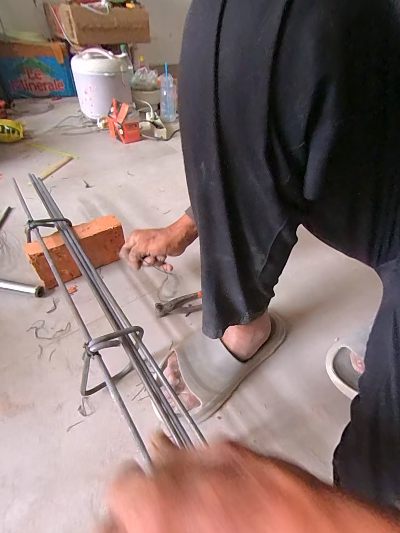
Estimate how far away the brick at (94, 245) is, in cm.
54.3
